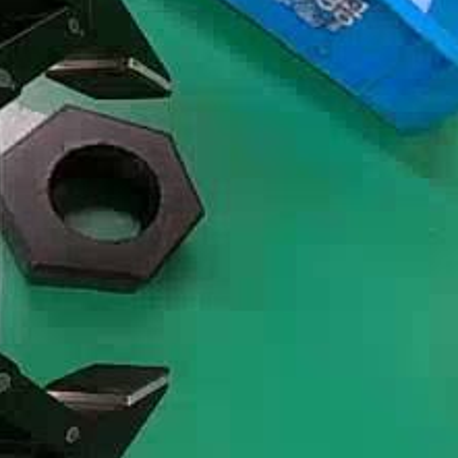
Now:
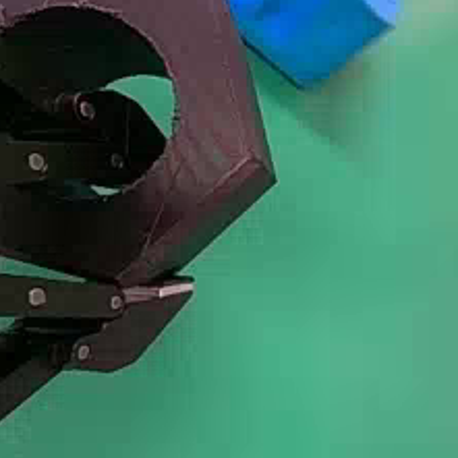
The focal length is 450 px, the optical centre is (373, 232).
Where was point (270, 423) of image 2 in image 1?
[383, 429]
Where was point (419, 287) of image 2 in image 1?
out of view
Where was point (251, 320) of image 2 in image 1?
[370, 348]
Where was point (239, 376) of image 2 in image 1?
[361, 393]
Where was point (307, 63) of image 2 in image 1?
[416, 119]
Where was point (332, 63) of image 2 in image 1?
[438, 119]
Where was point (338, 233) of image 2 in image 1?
[439, 266]
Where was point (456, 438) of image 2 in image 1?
out of view
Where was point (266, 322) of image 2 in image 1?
[380, 349]
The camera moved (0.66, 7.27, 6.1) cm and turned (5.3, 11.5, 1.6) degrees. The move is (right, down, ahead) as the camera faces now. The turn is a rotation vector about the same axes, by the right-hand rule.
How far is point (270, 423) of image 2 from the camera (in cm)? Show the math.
In image 1: (383, 429)
Lens distortion: small
Without the rotation = (383, 429) rotated by (-5.3, -11.5, -1.6) degrees = (297, 485)
Shift in y = 485 - 423 = 62 px
Pixels from centre = 485 - 232 = 253 px
Depth = (focal length * move down - pixels from centre * move ahead) / shift = (450 * 7.27 - 253 * 6.1) / 62 = (3271.5 - 1543.3) / 62 = 1728.2 / 62 = 27.9 cm
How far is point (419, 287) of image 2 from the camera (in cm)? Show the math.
In image 1: out of view, so can't triangulate
Estimated depth ~ 44.0 cm
